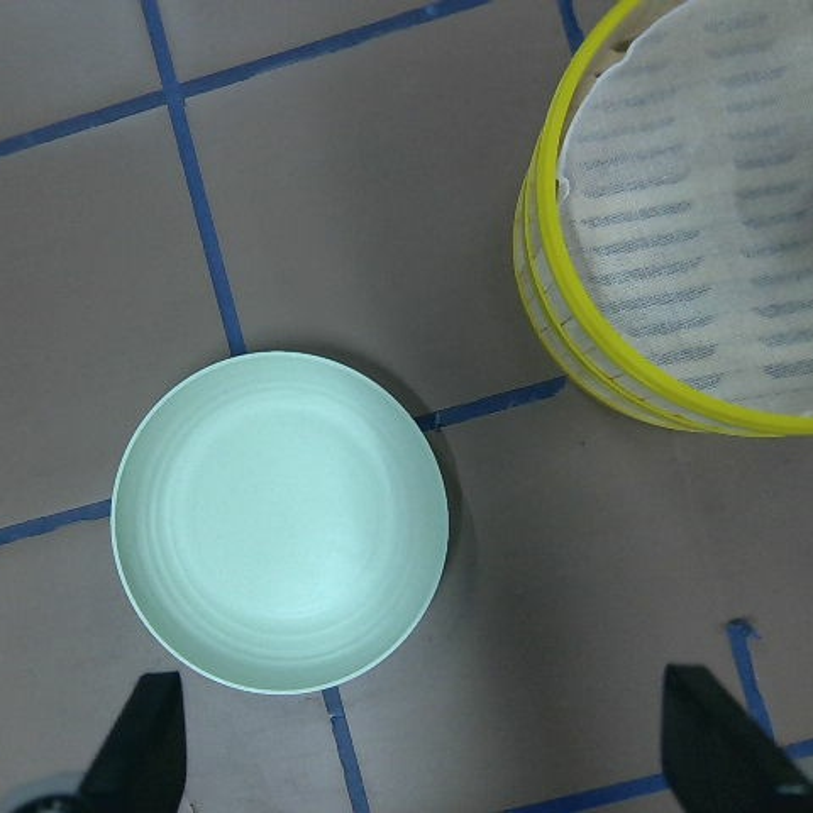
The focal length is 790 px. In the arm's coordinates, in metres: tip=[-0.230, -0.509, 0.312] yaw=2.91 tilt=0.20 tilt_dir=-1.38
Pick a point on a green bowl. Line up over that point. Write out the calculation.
Green bowl: pixel (278, 500)
Spot straight below the gripper: (427, 542)
Gap right in the picture ≈ -0.090 m
Gap up in the picture ≈ 0.024 m
Picture right, in the arm's axes = (cos(yaw), sin(yaw)) = (cos(2.91), sin(2.91)) = (-0.973, 0.230)
Picture up, in the arm's axes = (-sin(yaw), cos(yaw)) = (-0.230, -0.973)
Move = gap right * picture right + gap up * picture up = -0.090 * (-0.973, 0.230) + 0.024 * (-0.230, -0.973) = (0.082, -0.044) m
New position = tip + move = (-0.230, -0.509) + (0.082, -0.044) = (-0.148, -0.553) m
Distance to move = sqrt(0.082^2 + (-0.044)^2) = 0.093 m
Lined up already (within 0.02 m)? 0.093 >= 0.02, so no
